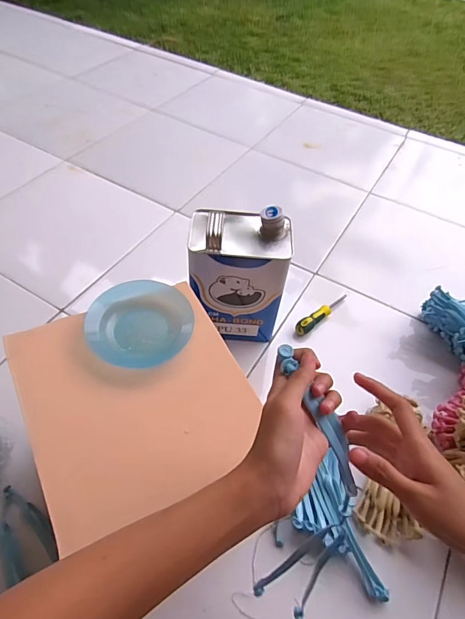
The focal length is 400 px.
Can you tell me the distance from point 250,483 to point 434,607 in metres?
0.467

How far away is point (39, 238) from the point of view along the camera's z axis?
1.126 meters

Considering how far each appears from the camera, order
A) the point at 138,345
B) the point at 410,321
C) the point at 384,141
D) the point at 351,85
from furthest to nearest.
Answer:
the point at 351,85 > the point at 384,141 > the point at 410,321 > the point at 138,345

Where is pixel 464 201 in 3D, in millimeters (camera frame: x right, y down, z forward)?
(929, -432, 1593)

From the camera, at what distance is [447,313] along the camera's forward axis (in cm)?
74.5

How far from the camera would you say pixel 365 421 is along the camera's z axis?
0.332 metres

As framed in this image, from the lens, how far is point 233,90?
1.441 metres

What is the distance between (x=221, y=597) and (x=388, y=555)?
24.4 cm

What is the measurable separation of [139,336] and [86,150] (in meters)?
0.829

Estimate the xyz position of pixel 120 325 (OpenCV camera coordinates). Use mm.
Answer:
(-140, 20, 492)

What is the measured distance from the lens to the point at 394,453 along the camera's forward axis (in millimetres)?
331

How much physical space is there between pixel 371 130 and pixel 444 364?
87.6 cm

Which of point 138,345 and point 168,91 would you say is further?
point 168,91

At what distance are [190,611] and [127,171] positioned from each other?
106.1cm

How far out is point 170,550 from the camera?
239 mm

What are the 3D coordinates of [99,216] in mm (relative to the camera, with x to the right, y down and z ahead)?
(-401, -282, 1190)

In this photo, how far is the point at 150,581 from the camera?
23.2 cm

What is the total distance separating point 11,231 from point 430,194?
159.8cm

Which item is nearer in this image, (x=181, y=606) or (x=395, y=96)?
(x=181, y=606)

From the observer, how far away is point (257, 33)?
2258mm

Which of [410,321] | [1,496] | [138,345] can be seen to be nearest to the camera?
[138,345]

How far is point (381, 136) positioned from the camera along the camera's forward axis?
52.40 inches

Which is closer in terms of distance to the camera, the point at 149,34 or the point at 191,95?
the point at 191,95
